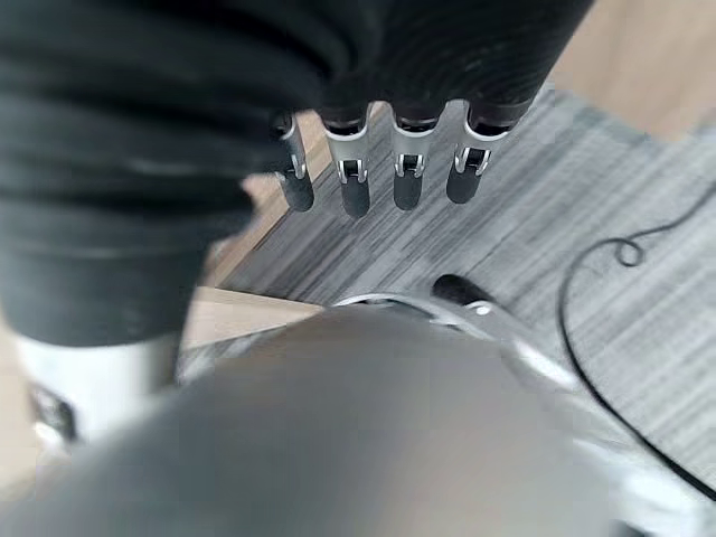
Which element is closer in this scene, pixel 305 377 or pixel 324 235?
pixel 305 377

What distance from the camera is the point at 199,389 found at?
91 mm

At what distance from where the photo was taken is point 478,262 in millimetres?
592

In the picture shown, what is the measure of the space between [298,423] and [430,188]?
2.070 feet

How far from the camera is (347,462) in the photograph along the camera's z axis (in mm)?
62

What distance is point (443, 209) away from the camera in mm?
623

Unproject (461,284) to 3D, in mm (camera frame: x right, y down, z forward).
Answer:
(204, 0, 590)

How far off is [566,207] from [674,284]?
182 mm

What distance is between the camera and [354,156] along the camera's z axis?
0.150m

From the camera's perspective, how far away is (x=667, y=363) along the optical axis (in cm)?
49.3

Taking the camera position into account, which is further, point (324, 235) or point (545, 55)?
point (324, 235)

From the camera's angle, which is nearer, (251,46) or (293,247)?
(251,46)

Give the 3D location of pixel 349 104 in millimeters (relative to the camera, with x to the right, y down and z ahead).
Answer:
(2, -42, 82)

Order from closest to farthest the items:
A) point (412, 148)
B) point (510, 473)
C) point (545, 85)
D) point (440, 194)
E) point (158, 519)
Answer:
point (158, 519) < point (510, 473) < point (412, 148) < point (545, 85) < point (440, 194)

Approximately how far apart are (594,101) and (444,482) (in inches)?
23.65

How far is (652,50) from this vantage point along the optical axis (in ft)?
1.214

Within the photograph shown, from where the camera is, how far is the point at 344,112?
0.115 metres

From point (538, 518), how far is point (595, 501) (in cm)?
6.1

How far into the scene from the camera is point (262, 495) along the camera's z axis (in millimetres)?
71

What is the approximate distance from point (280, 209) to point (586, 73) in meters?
0.519

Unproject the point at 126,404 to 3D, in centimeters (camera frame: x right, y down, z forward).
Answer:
(-4.7, 2.7, 7.8)

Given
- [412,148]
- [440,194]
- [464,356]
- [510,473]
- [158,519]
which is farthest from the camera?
[440,194]

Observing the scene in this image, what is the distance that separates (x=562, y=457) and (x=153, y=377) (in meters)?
0.118
